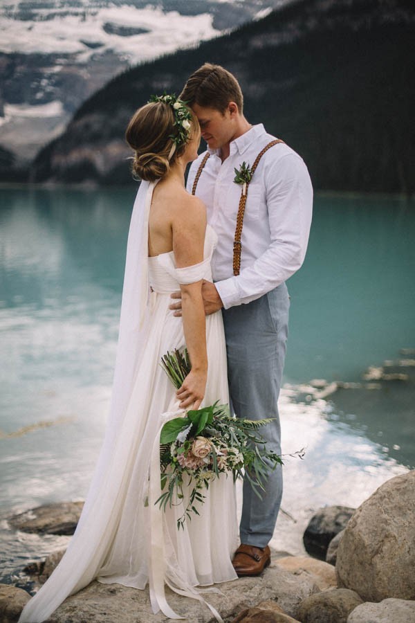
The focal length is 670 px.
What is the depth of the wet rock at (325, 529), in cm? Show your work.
Opposite edges: (339, 505), (309, 555)
Physical size ≈ 27.9 cm
Size in pixels = sqrt((339 - 309)^2 + (555 - 505)^2) = 58 px
Depth = focal length * physical size / size in pixels = 670 * 27.9 / 58 = 322.3 cm
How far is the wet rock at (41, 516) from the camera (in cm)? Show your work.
Opposite edges: (8, 521), (79, 517)
Physical size ≈ 35.8 cm
Size in pixels = sqrt((79 - 8)^2 + (521 - 517)^2) = 71 px
Depth = focal length * physical size / size in pixels = 670 * 35.8 / 71 = 337.8 cm
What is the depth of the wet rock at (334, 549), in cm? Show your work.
Opposite edges: (342, 529), (333, 565)
Physical size ≈ 16.6 cm
Size in pixels = sqrt((342 - 333)^2 + (565 - 529)^2) = 37 px
Depth = focal length * physical size / size in pixels = 670 * 16.6 / 37 = 300.6 cm
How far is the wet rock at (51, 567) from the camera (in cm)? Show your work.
Opposite edges: (64, 548), (41, 582)
Physical size ≈ 17.6 cm
Size in pixels = sqrt((64 - 41)^2 + (582 - 548)^2) = 41 px
Depth = focal length * physical size / size in pixels = 670 * 17.6 / 41 = 287.6 cm
